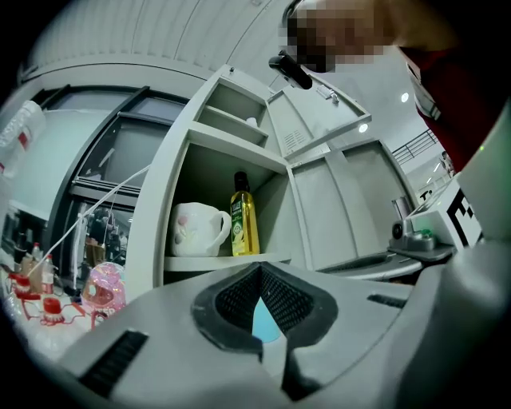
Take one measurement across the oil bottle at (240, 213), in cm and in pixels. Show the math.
Physical size ≈ 5.4 cm
Edge pixels: (231, 214), (255, 212)
Size in the image = √((255 − 231)² + (214 − 212)²) = 24 px
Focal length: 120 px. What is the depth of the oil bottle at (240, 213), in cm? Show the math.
Distance = focal length × physical size ÷ size in the image = 120 × 5.4 ÷ 24 = 27.0 cm
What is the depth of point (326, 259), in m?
0.210
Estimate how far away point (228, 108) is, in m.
0.512
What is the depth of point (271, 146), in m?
0.414
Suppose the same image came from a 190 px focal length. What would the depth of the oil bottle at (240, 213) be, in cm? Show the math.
Distance = focal length × physical size ÷ size in the image = 190 × 5.4 ÷ 24 = 42.8 cm
